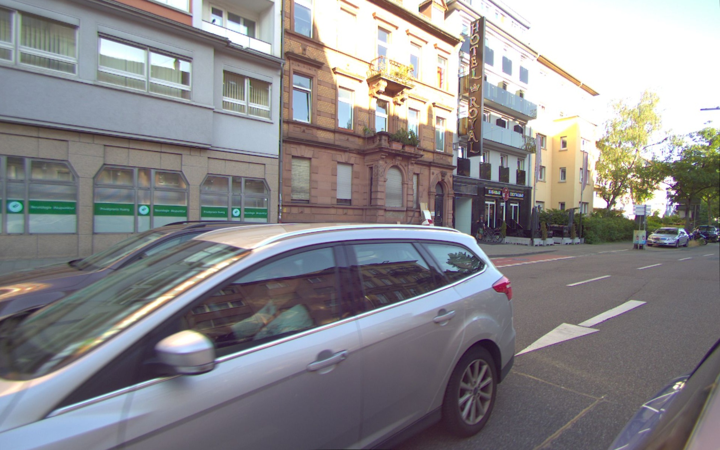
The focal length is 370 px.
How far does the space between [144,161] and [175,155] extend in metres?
1.08

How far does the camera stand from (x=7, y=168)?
11.5 metres

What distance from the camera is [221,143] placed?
1497 cm

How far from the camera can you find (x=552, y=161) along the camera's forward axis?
34432 mm

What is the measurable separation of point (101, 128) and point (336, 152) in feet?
32.6

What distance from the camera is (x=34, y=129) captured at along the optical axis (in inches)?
449

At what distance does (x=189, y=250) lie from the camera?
2094 millimetres

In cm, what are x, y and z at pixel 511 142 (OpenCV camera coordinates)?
(1177, -566, 2810)

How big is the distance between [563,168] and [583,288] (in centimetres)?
3438

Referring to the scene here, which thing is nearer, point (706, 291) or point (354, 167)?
point (706, 291)

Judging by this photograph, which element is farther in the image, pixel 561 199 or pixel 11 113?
pixel 561 199

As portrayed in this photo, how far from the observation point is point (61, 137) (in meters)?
11.8

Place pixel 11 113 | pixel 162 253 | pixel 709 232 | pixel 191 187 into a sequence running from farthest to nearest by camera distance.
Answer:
1. pixel 709 232
2. pixel 191 187
3. pixel 11 113
4. pixel 162 253

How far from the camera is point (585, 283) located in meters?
9.30

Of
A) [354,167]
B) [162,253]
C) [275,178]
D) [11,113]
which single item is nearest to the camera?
[162,253]

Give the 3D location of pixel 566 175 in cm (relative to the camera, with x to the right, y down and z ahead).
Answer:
(2164, -448, 3813)

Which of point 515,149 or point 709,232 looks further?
point 709,232

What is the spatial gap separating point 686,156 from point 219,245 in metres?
39.6

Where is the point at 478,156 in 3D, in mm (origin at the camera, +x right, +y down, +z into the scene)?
(8921, -4451, 26853)

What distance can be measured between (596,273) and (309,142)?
494 inches

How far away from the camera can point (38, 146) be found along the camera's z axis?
11.5 metres

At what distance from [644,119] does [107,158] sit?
39557 mm

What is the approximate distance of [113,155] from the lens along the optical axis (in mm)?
12751
